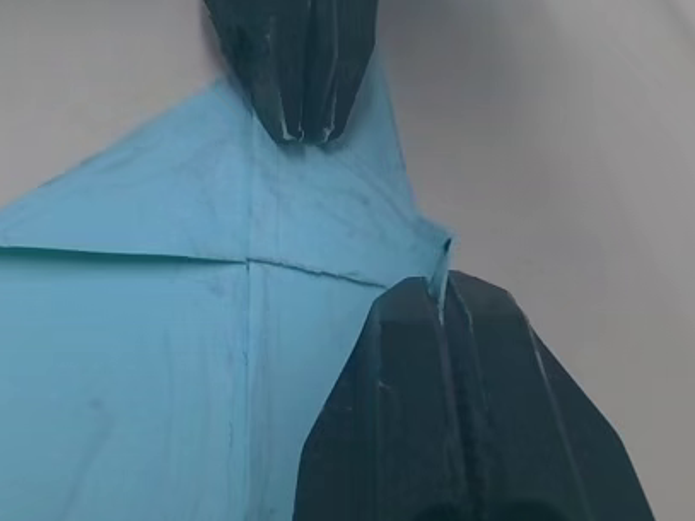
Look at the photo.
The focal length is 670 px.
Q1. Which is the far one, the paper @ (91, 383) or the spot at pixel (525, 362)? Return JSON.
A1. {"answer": "paper @ (91, 383)"}

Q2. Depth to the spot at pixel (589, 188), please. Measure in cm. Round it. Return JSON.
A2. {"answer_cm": 13}

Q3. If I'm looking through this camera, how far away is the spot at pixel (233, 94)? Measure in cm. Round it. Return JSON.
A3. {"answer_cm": 11}

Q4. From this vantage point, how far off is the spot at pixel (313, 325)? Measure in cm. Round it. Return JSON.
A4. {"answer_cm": 10}

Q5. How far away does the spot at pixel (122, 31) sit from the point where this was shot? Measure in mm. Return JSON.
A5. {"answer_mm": 119}

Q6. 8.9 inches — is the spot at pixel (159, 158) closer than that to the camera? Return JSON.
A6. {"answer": true}

